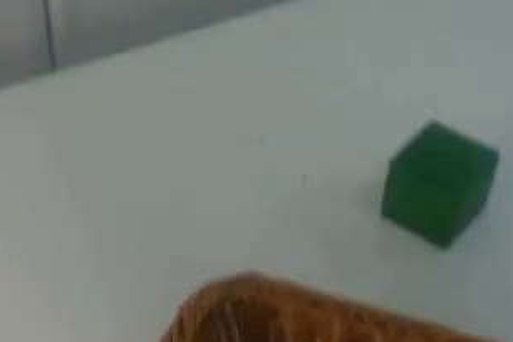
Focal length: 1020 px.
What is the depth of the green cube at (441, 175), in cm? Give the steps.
Physical size ≈ 6.6 cm
Edges: (413, 232), (462, 134)
Size in the image = √((462 − 413)² + (232 − 134)²) = 110 px
Depth = focal length × physical size / size in the image = 1020 × 6.6 / 110 = 61.2 cm
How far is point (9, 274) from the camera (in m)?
0.59
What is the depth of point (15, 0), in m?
0.71
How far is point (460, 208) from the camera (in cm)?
59.8
